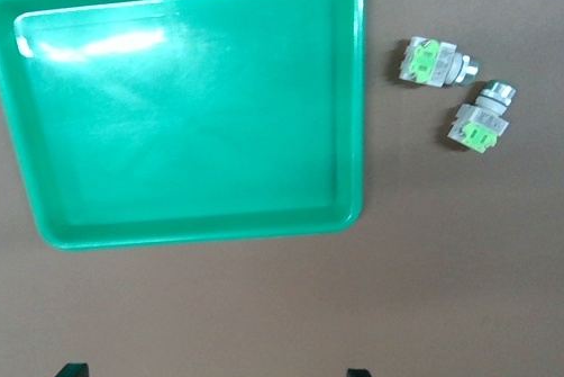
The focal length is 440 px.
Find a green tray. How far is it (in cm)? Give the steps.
Location: (182, 102)
Edges: (8, 120), (362, 88)
Span in the image = √((362 - 8)² + (120 - 88)²) = 355 px
Real span ≈ 33.5 cm
Depth = focal length × real span / span in the image = 440 × 33.5 / 355 = 41.5 cm
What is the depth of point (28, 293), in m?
0.511
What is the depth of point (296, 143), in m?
0.440
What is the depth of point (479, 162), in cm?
44.9
